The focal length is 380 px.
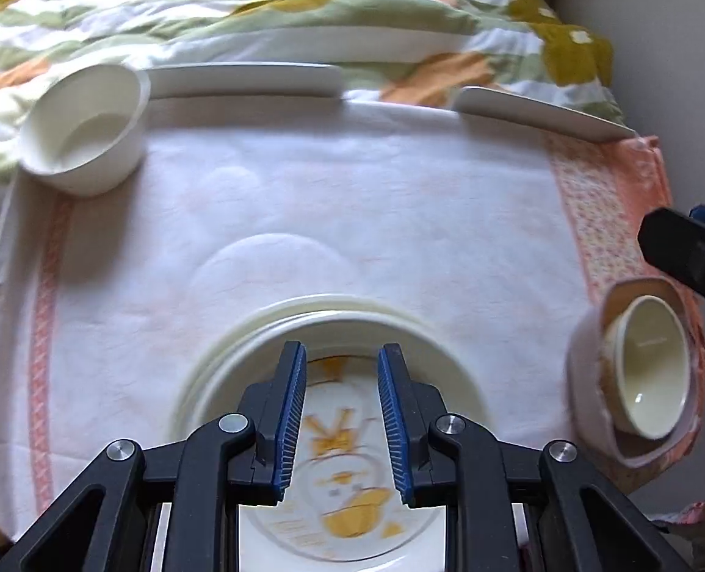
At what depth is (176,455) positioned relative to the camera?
7.1 cm

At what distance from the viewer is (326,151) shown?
28.8 centimetres

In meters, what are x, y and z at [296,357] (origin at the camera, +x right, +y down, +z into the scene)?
(-0.016, 0.021, 0.108)

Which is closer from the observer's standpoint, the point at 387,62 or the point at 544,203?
the point at 544,203

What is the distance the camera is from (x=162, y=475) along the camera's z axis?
64 millimetres

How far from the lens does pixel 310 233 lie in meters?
0.26

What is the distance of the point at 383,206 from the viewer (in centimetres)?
28.2

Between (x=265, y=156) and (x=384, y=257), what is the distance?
0.397 ft

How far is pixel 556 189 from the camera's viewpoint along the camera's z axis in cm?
33.0

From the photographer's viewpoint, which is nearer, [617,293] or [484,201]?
[617,293]

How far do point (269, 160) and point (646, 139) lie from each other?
0.43 meters

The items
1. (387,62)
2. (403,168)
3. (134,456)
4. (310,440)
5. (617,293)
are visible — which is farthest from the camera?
(387,62)

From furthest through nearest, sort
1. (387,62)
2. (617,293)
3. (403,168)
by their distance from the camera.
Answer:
(387,62)
(403,168)
(617,293)

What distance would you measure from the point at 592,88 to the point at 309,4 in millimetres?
610

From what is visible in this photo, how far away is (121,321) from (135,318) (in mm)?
12

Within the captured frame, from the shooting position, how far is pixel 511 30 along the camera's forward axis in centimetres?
62.7

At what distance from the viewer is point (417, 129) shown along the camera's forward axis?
30.9 centimetres

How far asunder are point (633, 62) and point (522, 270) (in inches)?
39.20

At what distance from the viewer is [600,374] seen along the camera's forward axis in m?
0.21

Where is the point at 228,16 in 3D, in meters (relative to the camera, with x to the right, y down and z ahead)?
(-0.237, -0.515, 0.557)

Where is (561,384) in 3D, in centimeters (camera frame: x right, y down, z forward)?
(17.0, 8.3, 26.7)

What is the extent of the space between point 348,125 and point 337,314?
0.585ft

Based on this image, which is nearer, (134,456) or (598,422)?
(134,456)
